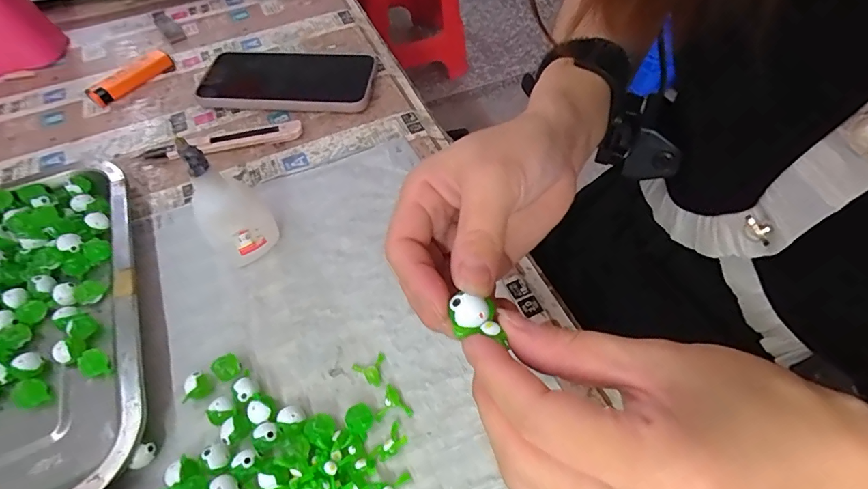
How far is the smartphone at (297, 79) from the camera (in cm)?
42.4
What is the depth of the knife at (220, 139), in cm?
37.9
